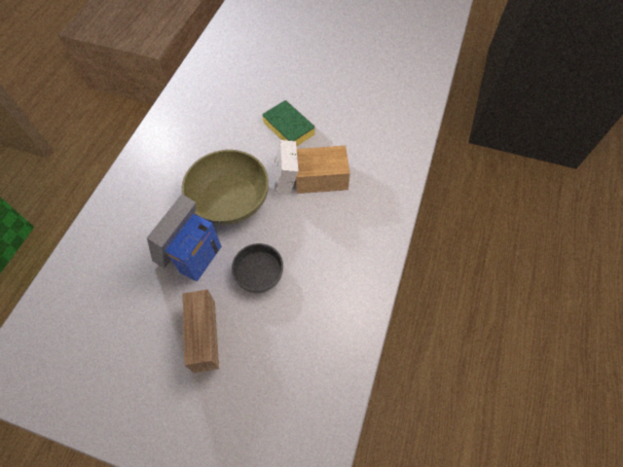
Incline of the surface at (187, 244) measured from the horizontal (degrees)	1
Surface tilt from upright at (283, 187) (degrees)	0
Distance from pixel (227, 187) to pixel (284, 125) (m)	0.170
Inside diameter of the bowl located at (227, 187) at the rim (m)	0.144
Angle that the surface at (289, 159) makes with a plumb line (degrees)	75
